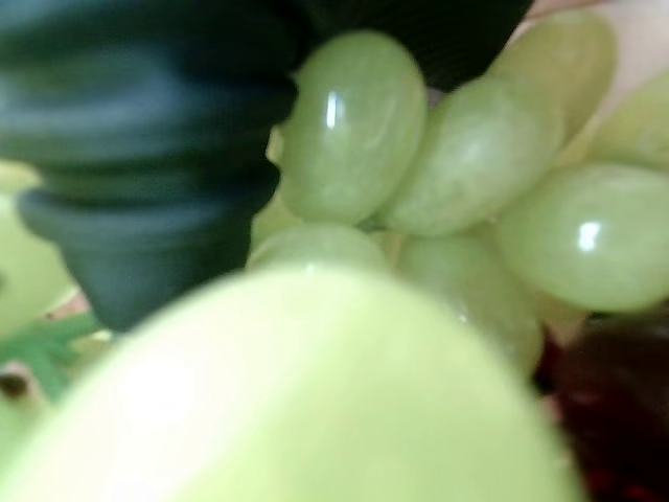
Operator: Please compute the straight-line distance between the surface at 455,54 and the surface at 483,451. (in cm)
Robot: around 8.7 centimeters
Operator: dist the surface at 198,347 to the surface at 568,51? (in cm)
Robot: around 11.7 centimeters
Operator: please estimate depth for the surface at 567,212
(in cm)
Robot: around 7.3 centimeters
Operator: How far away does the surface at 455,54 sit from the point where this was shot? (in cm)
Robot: around 7.7 centimeters
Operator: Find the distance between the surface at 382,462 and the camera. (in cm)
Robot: around 6.1 centimeters
